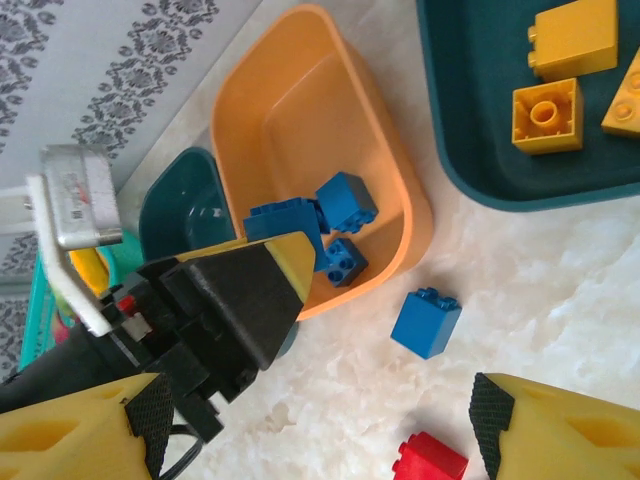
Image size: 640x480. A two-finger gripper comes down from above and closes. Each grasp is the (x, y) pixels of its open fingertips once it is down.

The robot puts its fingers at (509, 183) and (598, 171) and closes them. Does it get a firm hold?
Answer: No

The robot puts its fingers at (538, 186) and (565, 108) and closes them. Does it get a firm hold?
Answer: No

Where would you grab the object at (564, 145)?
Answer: [[505, 133], [604, 117]]

